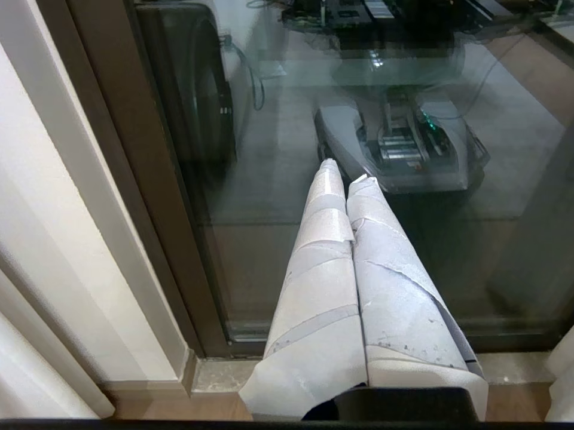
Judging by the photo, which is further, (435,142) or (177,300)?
(177,300)

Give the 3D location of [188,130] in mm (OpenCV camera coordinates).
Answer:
(-151, -130, 611)

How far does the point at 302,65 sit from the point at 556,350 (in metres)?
0.917

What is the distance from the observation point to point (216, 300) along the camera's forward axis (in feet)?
2.910

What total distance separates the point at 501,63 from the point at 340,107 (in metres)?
0.240

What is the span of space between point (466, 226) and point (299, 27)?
1.667 ft

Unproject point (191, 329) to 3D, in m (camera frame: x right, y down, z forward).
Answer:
(-0.232, 0.280, 0.948)

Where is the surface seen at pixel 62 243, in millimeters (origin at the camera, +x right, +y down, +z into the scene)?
(-351, 45, 625)

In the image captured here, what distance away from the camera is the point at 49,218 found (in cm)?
59.0

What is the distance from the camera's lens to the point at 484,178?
676 millimetres

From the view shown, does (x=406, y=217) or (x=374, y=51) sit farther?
(x=406, y=217)

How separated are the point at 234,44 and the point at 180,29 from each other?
7.1cm

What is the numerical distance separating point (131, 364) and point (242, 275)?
0.331 m

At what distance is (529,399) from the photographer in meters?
0.910

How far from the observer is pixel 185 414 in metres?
0.961

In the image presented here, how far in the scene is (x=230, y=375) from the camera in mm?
1014

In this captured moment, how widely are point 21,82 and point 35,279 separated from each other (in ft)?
1.228

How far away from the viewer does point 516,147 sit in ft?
2.083

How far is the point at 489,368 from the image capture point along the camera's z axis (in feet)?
3.172

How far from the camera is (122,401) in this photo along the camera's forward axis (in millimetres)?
983
